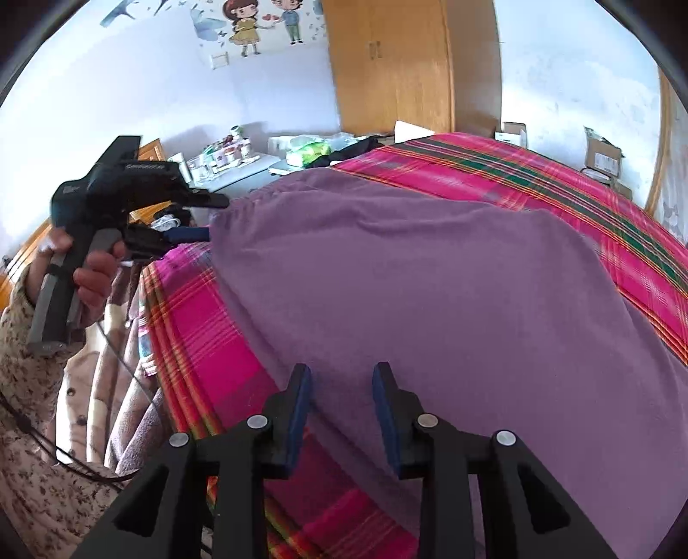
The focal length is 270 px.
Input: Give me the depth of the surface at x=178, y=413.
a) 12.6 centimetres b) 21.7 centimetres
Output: a
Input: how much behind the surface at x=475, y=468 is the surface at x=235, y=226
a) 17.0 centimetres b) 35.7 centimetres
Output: a
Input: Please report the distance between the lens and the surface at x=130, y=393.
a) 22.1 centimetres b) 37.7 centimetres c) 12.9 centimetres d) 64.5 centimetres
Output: b
